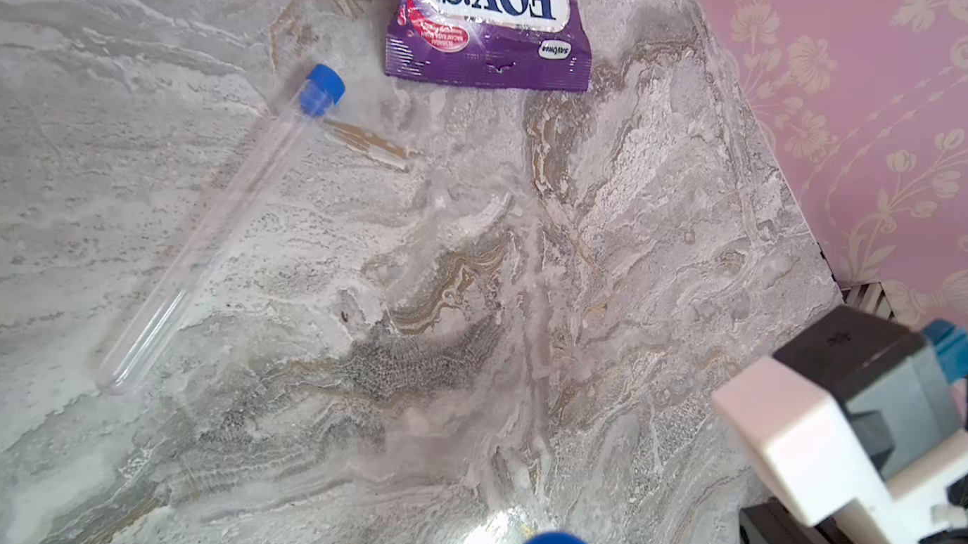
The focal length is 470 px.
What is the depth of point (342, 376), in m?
0.232
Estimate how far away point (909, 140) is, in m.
0.446
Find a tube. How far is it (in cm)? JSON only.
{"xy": [149, 330], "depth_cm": 19.4}
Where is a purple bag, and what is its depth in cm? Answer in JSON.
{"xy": [487, 29], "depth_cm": 26.3}
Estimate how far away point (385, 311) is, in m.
0.246
